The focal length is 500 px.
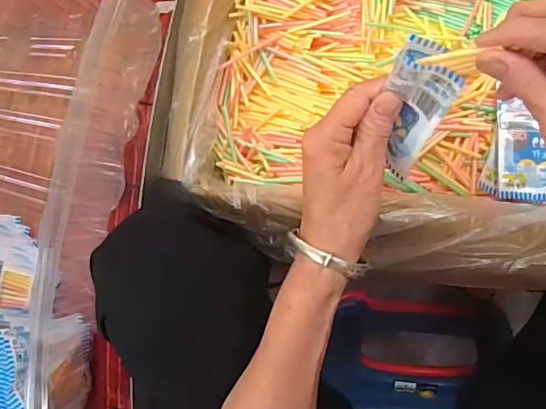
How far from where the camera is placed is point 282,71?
0.460 m

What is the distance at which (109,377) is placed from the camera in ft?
1.514

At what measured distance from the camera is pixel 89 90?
32.5 cm

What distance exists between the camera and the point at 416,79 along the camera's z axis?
11.43 inches

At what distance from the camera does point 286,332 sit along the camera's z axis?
321mm

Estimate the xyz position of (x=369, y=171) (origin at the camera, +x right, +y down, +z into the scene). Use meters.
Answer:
(0.061, -0.021, 0.316)

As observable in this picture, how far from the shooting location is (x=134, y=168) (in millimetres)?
451

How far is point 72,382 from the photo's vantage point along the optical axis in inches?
16.50

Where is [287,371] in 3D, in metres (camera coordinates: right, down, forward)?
(0.008, 0.111, 0.322)

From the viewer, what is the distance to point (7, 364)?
1.206 feet

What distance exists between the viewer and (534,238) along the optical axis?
0.347 meters
